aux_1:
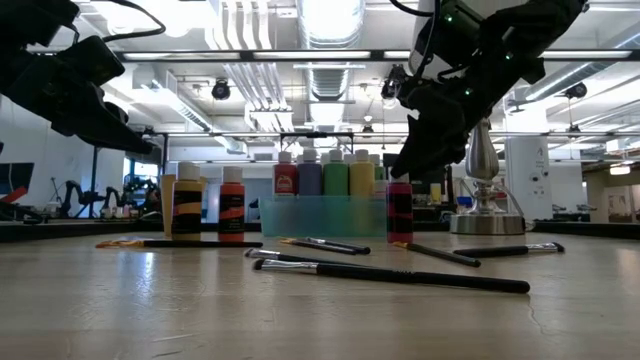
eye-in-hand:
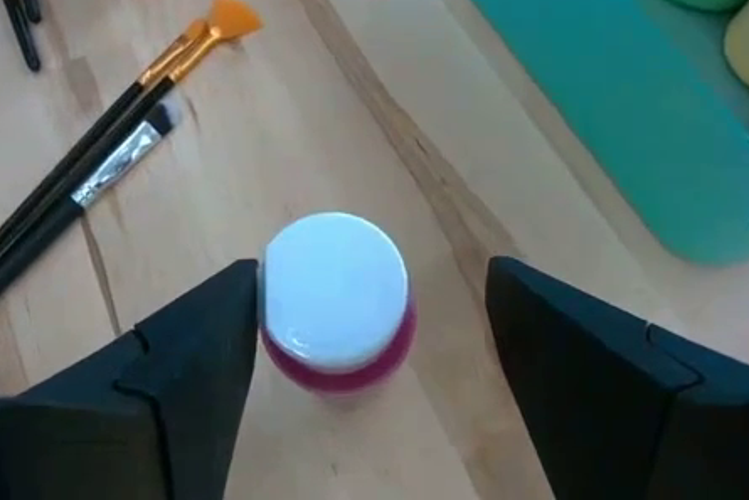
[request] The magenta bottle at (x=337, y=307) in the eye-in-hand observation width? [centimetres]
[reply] Roughly 2.6 centimetres
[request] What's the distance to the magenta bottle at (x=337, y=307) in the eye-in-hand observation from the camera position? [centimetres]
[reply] Roughly 9.0 centimetres
